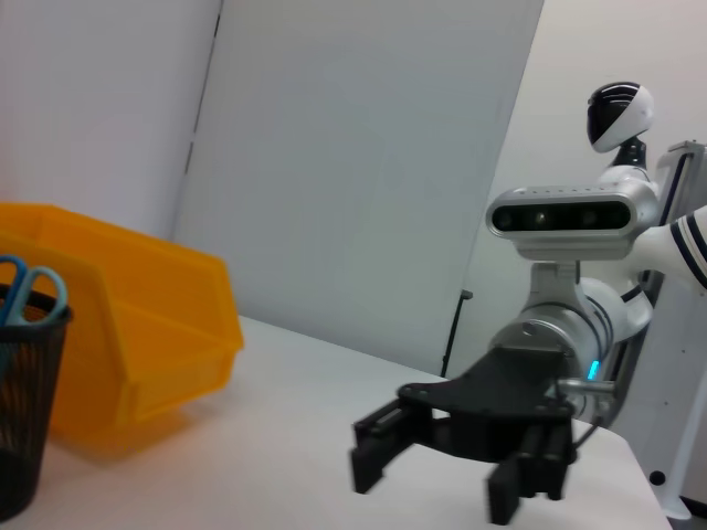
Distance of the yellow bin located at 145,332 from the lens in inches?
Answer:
22 inches.
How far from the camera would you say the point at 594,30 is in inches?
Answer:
101 inches.
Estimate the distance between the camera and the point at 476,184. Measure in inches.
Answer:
33 inches.
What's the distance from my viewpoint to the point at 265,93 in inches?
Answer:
35 inches.
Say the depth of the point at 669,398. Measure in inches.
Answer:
77 inches.
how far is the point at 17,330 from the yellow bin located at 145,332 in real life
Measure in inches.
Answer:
9 inches.
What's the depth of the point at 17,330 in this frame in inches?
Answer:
12 inches.
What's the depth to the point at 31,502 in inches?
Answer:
14 inches.
